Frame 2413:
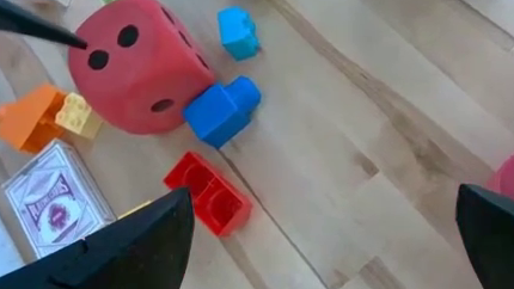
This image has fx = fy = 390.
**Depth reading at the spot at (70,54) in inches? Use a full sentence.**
The spot at (70,54) lies at roughly 11.9 in from the camera.

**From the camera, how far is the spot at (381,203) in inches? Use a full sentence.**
From where the picture was taken, the spot at (381,203) is about 11.1 in away.

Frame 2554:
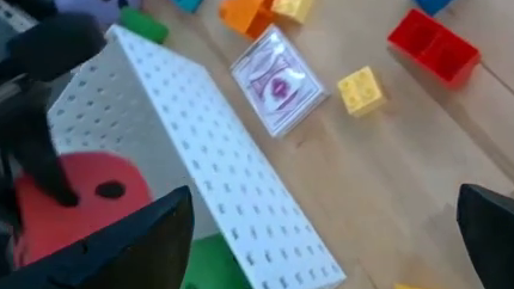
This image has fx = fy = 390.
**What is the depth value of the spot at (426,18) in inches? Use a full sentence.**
Measured from the camera, the spot at (426,18) is 10.9 in away.

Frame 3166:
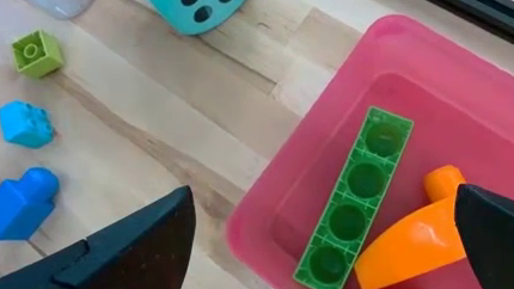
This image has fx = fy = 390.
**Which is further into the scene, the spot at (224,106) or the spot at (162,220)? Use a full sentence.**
Of the spot at (224,106) and the spot at (162,220), the more remote from the camera is the spot at (224,106).

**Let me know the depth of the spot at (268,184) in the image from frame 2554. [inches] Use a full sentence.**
The range from the camera to the spot at (268,184) in the image from frame 2554 is 13.6 in.

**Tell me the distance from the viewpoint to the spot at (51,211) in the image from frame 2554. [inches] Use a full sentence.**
The depth of the spot at (51,211) in the image from frame 2554 is 10.2 in.

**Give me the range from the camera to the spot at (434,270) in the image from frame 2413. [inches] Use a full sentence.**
The depth of the spot at (434,270) in the image from frame 2413 is 10.2 in.

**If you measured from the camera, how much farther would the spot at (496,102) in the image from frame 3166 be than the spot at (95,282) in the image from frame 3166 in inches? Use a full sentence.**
Taking the spot at (95,282) in the image from frame 3166 as the reference, the spot at (496,102) in the image from frame 3166 is farther away by 8.1 in.

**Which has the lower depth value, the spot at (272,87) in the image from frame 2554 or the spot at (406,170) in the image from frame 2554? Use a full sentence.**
The spot at (272,87) in the image from frame 2554 and the spot at (406,170) in the image from frame 2554 differ in depth, and the closer of them is the spot at (406,170) in the image from frame 2554.

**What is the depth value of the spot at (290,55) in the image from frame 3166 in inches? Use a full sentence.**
The camera is separated from the spot at (290,55) in the image from frame 3166 by 12.9 in.

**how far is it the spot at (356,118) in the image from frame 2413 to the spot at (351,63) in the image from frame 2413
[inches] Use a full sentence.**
The distance separating the spot at (356,118) in the image from frame 2413 and the spot at (351,63) in the image from frame 2413 is roughly 1.9 in.

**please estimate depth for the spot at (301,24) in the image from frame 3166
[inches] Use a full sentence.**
The spot at (301,24) in the image from frame 3166 sits 13.0 in from the camera.

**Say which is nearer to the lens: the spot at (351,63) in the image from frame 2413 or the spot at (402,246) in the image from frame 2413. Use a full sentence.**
From the camera's viewpoint, the closer of the spot at (351,63) in the image from frame 2413 and the spot at (402,246) in the image from frame 2413 is the spot at (402,246) in the image from frame 2413.

